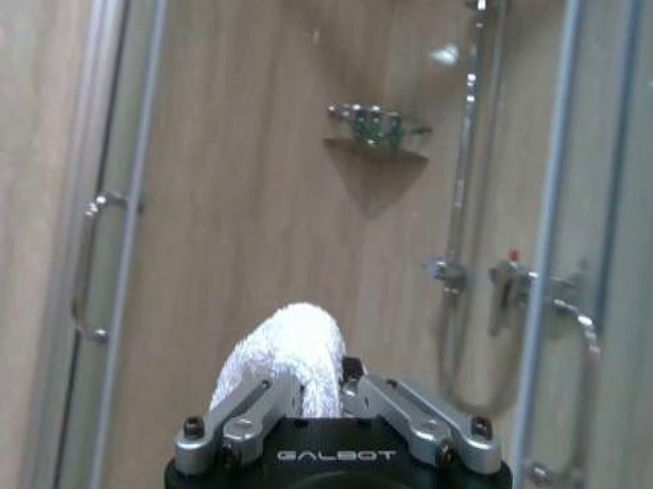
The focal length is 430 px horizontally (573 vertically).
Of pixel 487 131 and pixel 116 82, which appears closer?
pixel 116 82

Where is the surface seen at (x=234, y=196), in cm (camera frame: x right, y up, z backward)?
(-24.4, 9.6, -111.9)

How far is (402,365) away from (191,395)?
1.817 feet

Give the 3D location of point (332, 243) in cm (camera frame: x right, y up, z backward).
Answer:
(1.6, 0.3, -130.4)

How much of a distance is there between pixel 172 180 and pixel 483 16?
2.781 feet

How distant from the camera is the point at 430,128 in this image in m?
1.224

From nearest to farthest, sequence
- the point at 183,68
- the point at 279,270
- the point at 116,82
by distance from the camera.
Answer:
the point at 116,82 < the point at 183,68 < the point at 279,270

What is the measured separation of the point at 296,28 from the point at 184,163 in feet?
1.423

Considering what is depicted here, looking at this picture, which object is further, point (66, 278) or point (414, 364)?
point (414, 364)

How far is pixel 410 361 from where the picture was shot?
1.138m

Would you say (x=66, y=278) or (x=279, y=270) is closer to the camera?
(x=66, y=278)

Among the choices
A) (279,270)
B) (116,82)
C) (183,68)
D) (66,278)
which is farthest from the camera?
(279,270)

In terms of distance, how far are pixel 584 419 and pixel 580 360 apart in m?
0.043

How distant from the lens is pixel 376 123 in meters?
1.246

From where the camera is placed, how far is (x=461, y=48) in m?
1.162

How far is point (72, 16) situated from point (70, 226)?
339 millimetres

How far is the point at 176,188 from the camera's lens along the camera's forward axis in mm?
1027

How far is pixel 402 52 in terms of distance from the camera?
134.2cm

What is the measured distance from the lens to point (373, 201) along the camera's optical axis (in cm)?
135.5

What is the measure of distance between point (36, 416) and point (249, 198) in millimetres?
602

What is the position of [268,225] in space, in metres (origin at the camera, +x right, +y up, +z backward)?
(-0.161, 0.041, -1.181)

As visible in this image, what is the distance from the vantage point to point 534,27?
1009mm

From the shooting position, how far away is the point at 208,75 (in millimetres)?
1052
